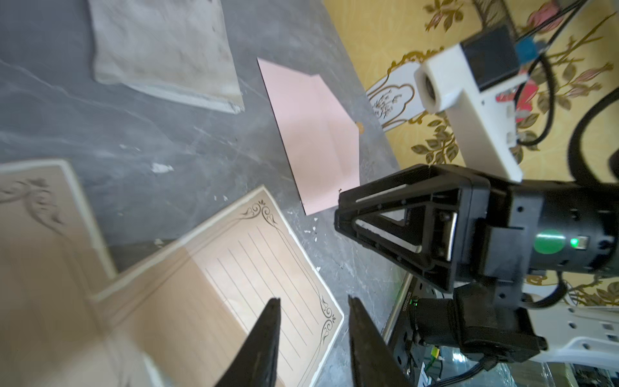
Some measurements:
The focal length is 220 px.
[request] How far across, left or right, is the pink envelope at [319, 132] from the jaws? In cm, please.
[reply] 1.4 cm right
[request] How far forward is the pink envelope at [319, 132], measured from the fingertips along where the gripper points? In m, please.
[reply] approximately 0.294 m
